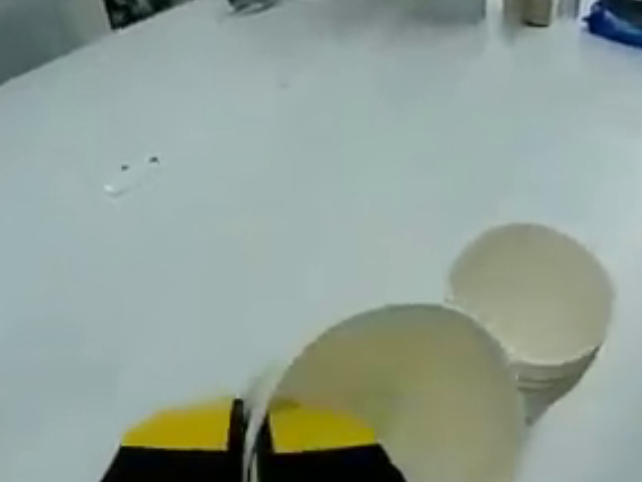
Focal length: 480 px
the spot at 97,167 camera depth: 49.2 cm.
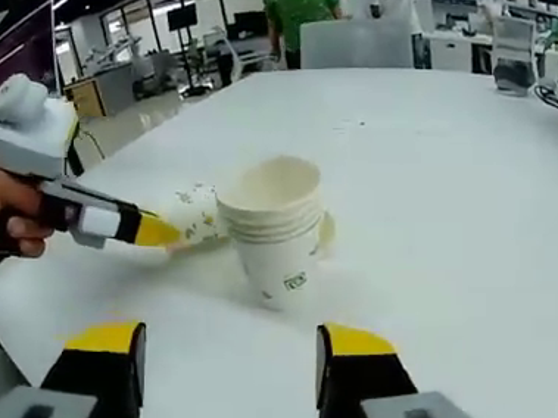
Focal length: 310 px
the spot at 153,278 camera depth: 29.0 cm.
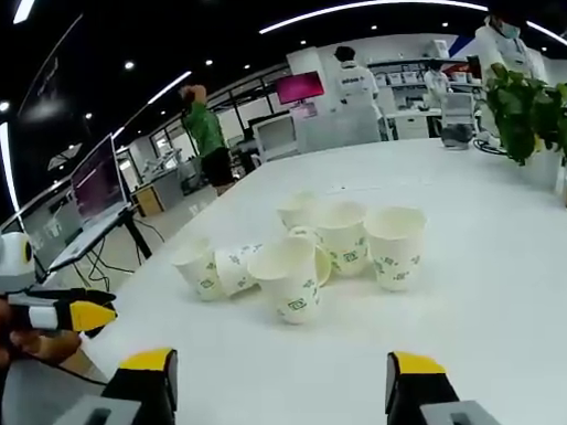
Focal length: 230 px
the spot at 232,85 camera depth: 438.7 cm.
